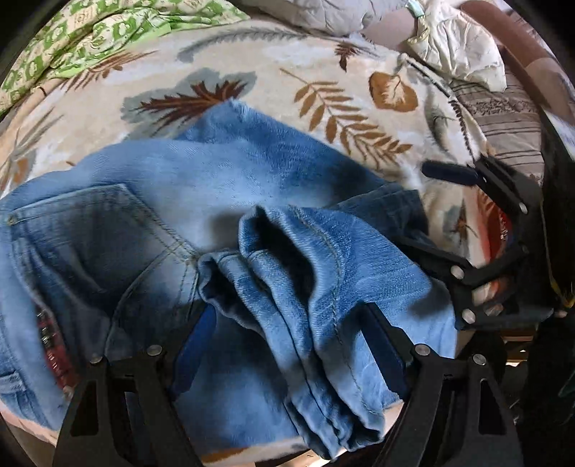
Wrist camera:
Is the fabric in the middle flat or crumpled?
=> It is crumpled and bunched up.
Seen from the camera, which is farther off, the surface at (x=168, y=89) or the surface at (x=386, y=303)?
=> That would be the surface at (x=168, y=89).
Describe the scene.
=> Blue denim clothing lies on a cream blanket with a brown and grey leaf pattern. Black gripper parts reach in from the bottom and right edges. Other fabrics, including a green and white patterned one, are along the top.
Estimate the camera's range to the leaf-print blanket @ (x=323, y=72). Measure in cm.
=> 23.5 cm.
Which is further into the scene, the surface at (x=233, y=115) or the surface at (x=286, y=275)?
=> The surface at (x=233, y=115) is the farther one.
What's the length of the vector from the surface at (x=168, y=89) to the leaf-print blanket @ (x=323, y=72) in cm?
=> Close to 20.7 cm.
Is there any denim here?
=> Yes, there is blue denim clothing in view.
